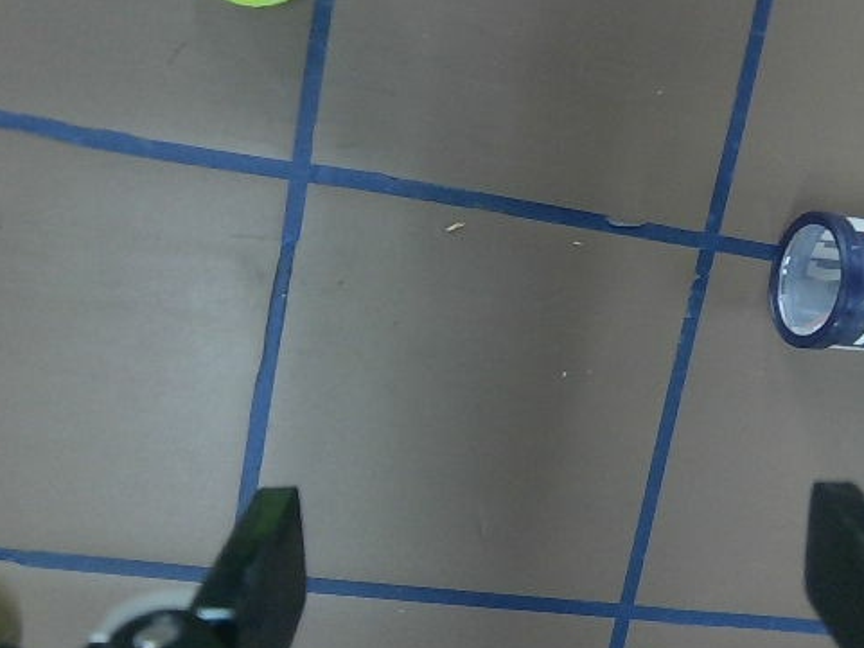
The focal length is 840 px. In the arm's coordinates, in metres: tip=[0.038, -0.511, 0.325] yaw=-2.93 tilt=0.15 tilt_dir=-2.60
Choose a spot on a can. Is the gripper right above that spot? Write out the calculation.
Can: at (857, 280)
Where the gripper would land: (445, 276)
Error right in the picture ≈ 0.210 m
Error up in the picture ≈ -0.001 m
Picture right, in the arm's axes = (cos(yaw), sin(yaw)) = (cos(-2.93), sin(-2.93)) = (-0.978, -0.210)
Picture up, in the arm's axes = (-sin(yaw), cos(yaw)) = (0.210, -0.978)
Move = error right × picture right + error up × picture up = 0.210 × (-0.978, -0.210) + (-0.001) × (0.210, -0.978) = (-0.206, -0.043) m
Goal = tip + move = (0.038, -0.511) + (-0.206, -0.043) = (-0.168, -0.554) m
Distance to move = √((-0.206)² + (-0.043)²) = 0.210 m
Lined up (within 0.02 m)? 0.210 ≥ 0.02, so no
